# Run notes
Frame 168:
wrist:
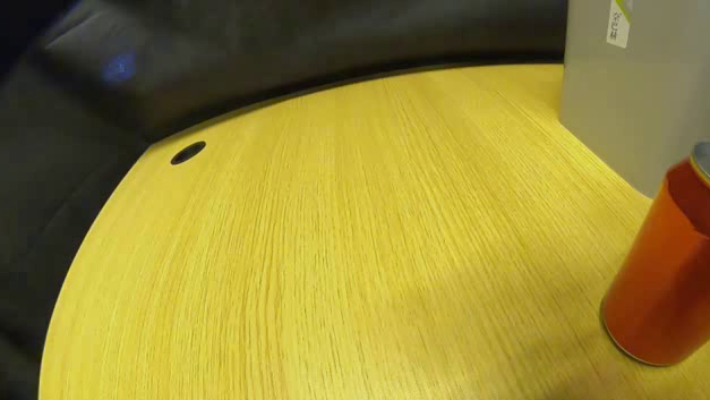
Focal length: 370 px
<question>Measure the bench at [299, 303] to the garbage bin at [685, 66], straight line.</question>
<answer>approx. 29.8 centimeters</answer>
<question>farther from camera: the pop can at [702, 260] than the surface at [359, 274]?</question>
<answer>no</answer>
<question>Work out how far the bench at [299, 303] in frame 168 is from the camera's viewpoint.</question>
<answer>approx. 20.8 centimeters</answer>
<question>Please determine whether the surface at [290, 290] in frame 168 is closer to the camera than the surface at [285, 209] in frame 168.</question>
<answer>yes</answer>
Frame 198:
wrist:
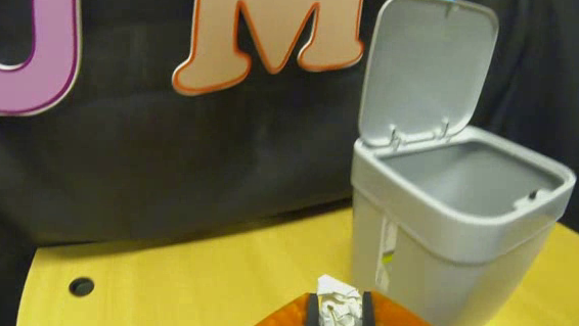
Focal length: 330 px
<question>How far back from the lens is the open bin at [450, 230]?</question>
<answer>approx. 20.4 centimeters</answer>
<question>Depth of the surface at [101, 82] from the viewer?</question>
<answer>approx. 36.7 centimeters</answer>
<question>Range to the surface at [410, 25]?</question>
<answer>approx. 27.1 centimeters</answer>
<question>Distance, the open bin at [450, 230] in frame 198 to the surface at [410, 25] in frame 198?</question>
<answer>approx. 21.6 centimeters</answer>
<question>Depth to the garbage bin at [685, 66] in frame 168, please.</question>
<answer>approx. 15.0 centimeters</answer>
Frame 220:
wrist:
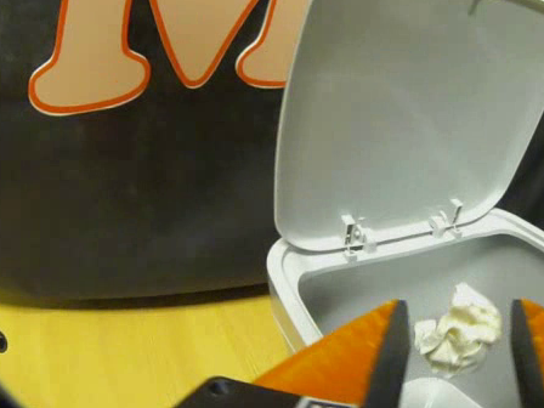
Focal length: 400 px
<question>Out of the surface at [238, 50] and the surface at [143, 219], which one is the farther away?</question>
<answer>the surface at [143, 219]</answer>
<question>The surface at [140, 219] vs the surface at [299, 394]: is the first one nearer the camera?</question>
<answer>no</answer>
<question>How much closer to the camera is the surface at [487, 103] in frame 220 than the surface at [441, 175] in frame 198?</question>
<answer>18.5 centimeters</answer>
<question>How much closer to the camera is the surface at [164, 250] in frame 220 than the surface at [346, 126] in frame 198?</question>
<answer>11.1 centimeters</answer>
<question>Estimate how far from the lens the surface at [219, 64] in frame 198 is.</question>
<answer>approx. 42.5 centimeters</answer>
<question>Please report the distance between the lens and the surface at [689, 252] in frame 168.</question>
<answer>approx. 8.2 centimeters</answer>
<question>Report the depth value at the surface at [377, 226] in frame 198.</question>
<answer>approx. 30.3 centimeters</answer>
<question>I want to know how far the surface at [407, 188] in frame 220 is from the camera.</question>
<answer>approx. 22.3 centimeters</answer>
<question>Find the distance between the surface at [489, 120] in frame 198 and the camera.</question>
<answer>approx. 72.4 centimeters</answer>
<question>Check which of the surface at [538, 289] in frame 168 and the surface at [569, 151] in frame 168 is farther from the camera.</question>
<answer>the surface at [569, 151] in frame 168</answer>
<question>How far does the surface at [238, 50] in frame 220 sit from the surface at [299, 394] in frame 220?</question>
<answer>approx. 32.7 centimeters</answer>
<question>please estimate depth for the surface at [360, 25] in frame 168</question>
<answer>approx. 45.6 centimeters</answer>
